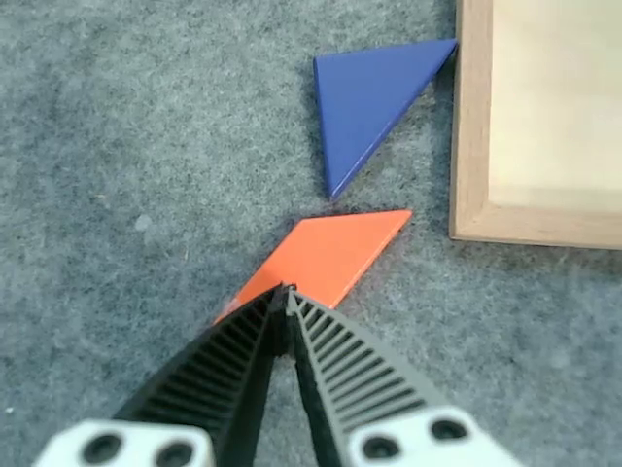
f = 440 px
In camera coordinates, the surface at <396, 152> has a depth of 14.4 cm.
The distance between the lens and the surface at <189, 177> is 15.0 cm.
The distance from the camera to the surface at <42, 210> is 15.3 cm.
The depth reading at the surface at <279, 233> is 14.4 cm.
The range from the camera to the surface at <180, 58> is 15.7 cm.
